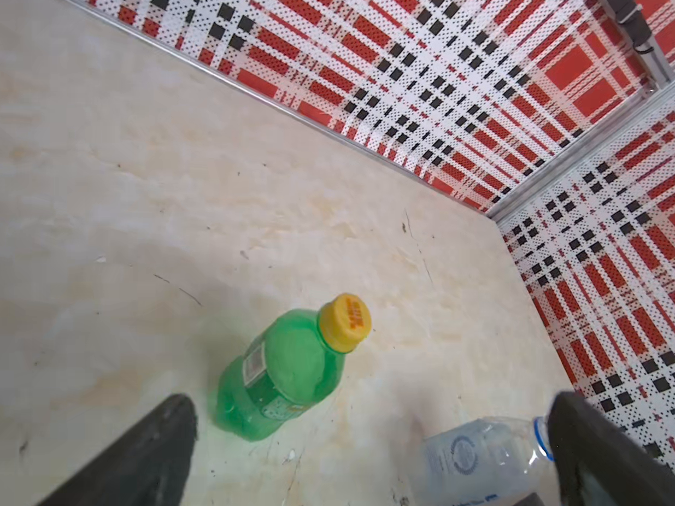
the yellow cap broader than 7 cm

Nope

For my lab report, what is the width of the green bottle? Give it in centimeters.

That'd be about 5.7 cm.

